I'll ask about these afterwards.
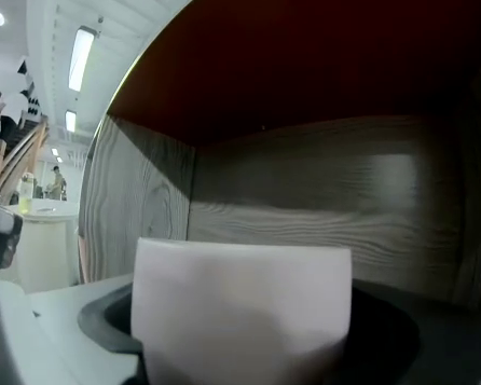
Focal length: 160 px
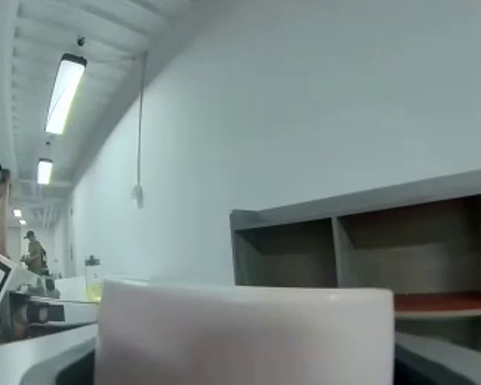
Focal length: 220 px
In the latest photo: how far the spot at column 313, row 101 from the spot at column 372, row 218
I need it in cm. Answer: 40.8 cm
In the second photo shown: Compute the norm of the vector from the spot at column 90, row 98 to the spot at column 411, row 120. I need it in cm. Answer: 280.2 cm
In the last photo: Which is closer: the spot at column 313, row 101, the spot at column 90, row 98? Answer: the spot at column 313, row 101
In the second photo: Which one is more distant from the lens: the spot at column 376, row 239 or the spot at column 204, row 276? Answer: the spot at column 204, row 276
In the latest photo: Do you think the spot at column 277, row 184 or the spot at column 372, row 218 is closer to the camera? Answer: the spot at column 372, row 218
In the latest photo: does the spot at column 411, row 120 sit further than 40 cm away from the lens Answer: yes
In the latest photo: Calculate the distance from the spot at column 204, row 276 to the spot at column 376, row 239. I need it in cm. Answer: 71.7 cm
